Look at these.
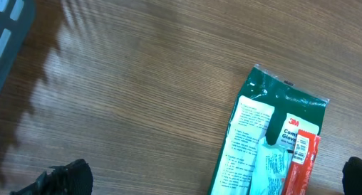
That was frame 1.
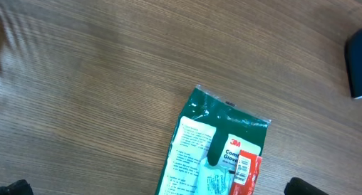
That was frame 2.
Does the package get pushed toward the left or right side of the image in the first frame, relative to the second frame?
right
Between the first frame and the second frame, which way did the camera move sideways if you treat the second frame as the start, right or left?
left
